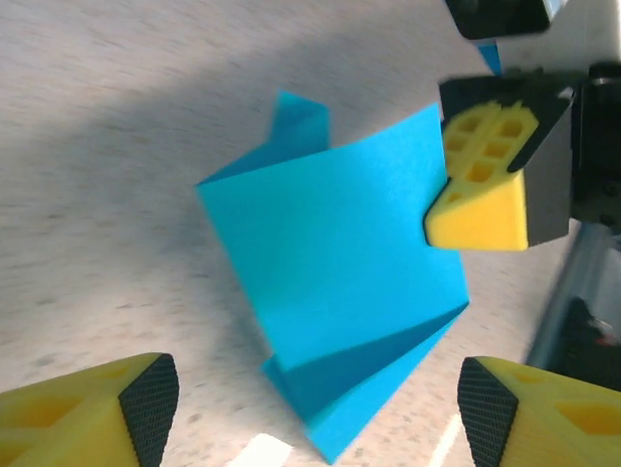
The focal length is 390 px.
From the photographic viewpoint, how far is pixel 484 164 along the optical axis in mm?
150

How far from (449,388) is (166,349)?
0.734 feet

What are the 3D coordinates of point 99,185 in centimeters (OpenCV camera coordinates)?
(-11.0, -2.5, 20.4)

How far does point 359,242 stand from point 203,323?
0.114m

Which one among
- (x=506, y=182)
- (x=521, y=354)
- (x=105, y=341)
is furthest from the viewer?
(x=521, y=354)

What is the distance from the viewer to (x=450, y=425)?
0.299m

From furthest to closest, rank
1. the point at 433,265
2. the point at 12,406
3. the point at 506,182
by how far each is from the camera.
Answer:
the point at 433,265, the point at 506,182, the point at 12,406

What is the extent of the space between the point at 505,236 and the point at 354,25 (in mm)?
306

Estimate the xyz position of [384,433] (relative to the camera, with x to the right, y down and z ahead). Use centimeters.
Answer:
(5.0, 13.4, 26.2)

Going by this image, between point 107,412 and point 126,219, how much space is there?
0.523 feet

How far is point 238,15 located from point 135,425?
0.298 meters

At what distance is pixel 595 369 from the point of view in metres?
0.373

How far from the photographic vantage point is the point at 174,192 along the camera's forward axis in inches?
8.89

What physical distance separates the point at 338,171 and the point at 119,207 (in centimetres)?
13.4

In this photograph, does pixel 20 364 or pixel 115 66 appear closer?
pixel 20 364

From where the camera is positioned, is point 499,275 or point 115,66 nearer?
point 115,66

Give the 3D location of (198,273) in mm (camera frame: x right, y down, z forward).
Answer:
(-63, 22, 221)

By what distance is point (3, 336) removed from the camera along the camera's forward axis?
0.165 metres

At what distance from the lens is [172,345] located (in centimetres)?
20.2

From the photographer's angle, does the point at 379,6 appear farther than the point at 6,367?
Yes

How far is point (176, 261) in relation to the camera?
0.216 meters

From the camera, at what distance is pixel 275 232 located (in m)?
0.135

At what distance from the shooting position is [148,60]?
0.786 ft
